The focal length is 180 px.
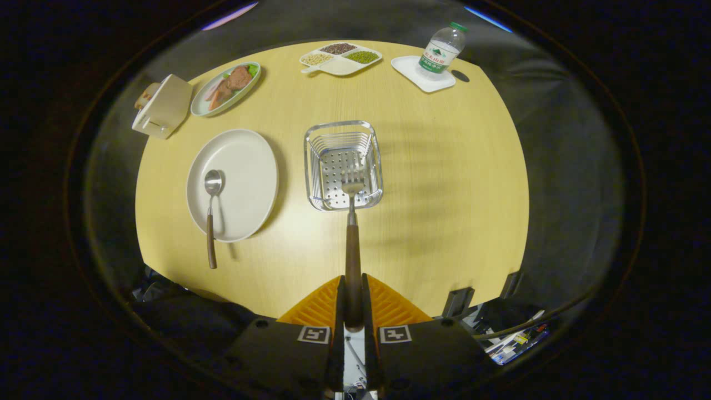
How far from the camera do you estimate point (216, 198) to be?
258mm

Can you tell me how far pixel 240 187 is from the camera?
10.32 inches

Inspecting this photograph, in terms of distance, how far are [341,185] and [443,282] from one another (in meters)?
0.26

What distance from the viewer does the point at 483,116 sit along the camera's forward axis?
29.5cm

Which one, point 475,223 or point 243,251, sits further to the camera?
point 475,223

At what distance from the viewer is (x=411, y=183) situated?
0.922 feet

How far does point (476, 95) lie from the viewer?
29.6cm

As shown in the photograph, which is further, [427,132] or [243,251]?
[427,132]

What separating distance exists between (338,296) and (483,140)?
40.7 centimetres

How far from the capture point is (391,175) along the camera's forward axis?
11.01 inches

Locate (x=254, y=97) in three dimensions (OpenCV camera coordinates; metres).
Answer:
(-0.229, -0.275, 0.274)

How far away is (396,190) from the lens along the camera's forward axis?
10.99 inches

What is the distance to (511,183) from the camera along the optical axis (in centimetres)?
29.9

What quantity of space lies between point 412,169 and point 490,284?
0.34 meters

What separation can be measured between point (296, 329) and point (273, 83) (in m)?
0.47

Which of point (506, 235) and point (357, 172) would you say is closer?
point (357, 172)

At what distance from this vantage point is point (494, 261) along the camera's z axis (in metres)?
0.29

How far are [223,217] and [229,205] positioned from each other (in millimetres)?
28

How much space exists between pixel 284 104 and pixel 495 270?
1.930 ft

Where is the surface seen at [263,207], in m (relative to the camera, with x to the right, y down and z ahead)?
(-0.147, 0.000, 0.254)

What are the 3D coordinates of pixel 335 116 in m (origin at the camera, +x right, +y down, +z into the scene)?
(-0.041, -0.181, 0.279)
